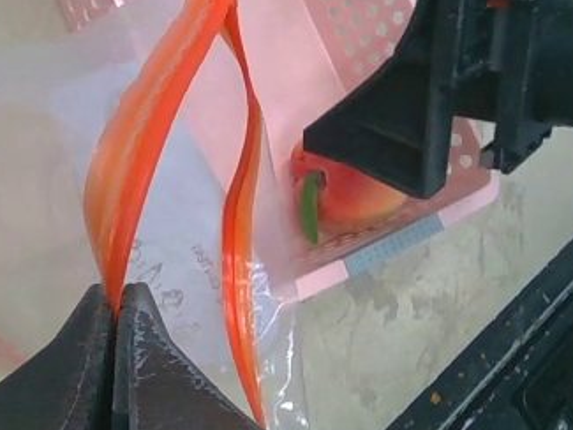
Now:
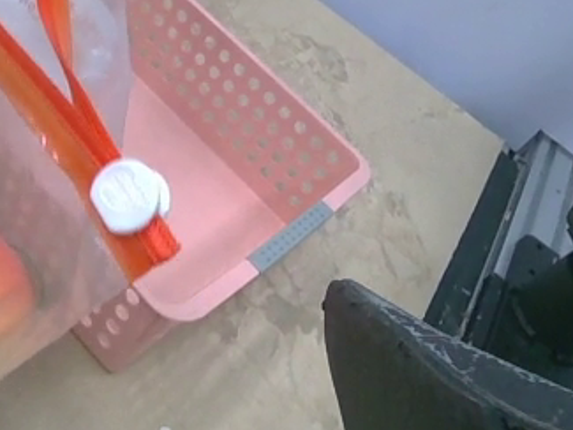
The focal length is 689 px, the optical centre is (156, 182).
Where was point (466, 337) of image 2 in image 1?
[524, 348]
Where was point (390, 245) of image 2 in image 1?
[490, 238]
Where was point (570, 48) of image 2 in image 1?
out of view
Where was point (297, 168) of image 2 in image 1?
hidden
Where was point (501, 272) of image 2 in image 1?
out of view
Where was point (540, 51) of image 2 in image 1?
out of view
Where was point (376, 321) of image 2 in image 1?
on the gripper
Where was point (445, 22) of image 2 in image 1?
out of view
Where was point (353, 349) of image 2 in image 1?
on the gripper
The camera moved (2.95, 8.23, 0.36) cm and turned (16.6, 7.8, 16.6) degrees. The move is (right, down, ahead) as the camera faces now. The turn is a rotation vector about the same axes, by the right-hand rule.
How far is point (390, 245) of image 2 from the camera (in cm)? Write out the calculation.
Same point in image 1: (490, 238)
Lens distortion: small
With the camera's turn undone = (490, 238) rotated by (-16.6, -7.8, -16.6) degrees = (424, 351)
Shift in y = 351 - 245 = 106 px
Pixels from centre = 351 - 182 = 169 px
Depth = (focal length * move down - pixels from centre * move ahead) / shift = (689 * 8.23 - 169 * 0.36) / 106 = (5670.47 - 60.84) / 106 = 5609.63 / 106 = 52.9 cm
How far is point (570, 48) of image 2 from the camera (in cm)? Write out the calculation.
Same point in image 1: out of view, so can't triangulate
Depth by eye: about 68.5 cm
